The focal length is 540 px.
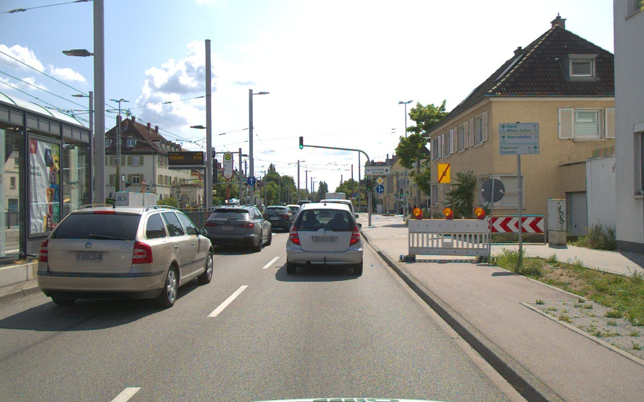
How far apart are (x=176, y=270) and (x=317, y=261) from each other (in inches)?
159

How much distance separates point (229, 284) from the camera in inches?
419

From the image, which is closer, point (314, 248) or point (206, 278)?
point (206, 278)

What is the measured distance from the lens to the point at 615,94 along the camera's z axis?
15343 mm

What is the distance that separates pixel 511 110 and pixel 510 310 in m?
18.9

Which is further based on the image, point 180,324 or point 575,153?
point 575,153

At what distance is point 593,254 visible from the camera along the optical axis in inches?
567

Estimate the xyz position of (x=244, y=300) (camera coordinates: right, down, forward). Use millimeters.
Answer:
(-1335, 1596, 8764)

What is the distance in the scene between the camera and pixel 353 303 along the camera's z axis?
28.5 ft

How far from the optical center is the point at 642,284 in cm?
889

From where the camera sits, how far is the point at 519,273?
1112 cm

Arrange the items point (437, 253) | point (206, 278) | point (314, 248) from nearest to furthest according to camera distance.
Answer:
point (206, 278) < point (314, 248) < point (437, 253)

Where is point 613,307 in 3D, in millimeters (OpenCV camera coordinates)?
(3828, 1404, 7247)

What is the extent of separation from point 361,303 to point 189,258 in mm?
3017

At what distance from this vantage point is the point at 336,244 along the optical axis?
38.8ft

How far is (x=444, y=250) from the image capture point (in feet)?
47.8

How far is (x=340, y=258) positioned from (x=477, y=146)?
56.1 ft

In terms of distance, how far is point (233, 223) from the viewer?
17204 millimetres

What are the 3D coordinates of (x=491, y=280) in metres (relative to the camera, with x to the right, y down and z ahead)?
(3.11, 1.49, 10.23)

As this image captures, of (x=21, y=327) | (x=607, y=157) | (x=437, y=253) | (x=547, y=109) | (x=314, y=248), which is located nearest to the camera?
(x=21, y=327)

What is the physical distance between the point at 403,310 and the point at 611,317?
9.10 feet

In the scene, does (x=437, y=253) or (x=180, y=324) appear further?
(x=437, y=253)

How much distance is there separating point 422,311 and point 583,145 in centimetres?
1985
